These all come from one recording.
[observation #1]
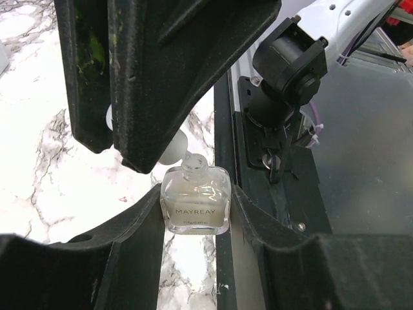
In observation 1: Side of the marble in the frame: left.
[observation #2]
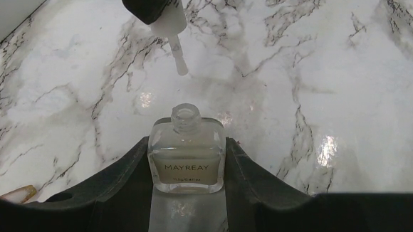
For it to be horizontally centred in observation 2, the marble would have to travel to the left.
